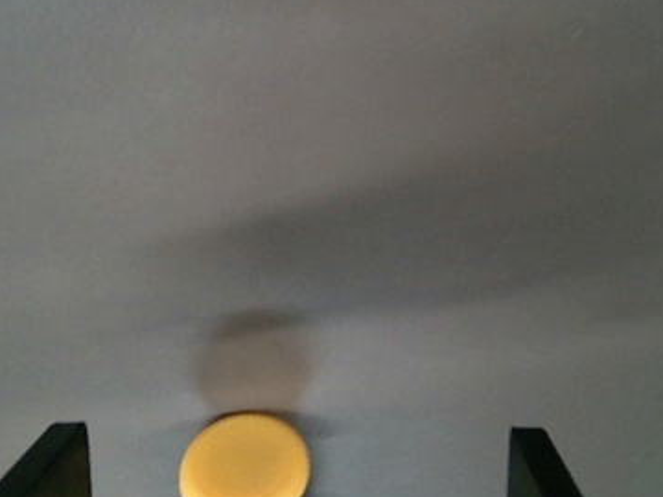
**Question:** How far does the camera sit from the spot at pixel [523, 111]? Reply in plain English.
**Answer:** The depth of the spot at pixel [523, 111] is 0.178 m.

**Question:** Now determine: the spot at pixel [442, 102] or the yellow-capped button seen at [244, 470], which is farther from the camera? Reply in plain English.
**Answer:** Comparing the yellow-capped button seen at [244, 470] and the spot at pixel [442, 102], the more distant object is the yellow-capped button seen at [244, 470].

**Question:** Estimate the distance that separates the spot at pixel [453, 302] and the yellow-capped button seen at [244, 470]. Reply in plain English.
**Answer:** The estimated distance from the yellow-capped button seen at [244, 470] to the spot at pixel [453, 302] is 0.080 m.

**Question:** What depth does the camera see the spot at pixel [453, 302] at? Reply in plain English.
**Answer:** The distance between the lens and the spot at pixel [453, 302] is 0.213 m.

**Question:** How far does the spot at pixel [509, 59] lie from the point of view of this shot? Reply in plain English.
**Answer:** By my estimate, the spot at pixel [509, 59] is 0.170 m from the camera.

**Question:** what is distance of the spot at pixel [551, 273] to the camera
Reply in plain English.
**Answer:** Seen from the camera, the spot at pixel [551, 273] lies at a depth of 0.207 m.

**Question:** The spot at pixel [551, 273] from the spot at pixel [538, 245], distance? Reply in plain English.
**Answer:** Straight-line distance, the spot at pixel [551, 273] to the spot at pixel [538, 245]: 0.011 m.

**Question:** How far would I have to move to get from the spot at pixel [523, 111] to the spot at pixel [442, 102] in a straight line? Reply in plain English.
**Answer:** The segment joining the spot at pixel [523, 111] and the spot at pixel [442, 102] has a length of 0.021 m.

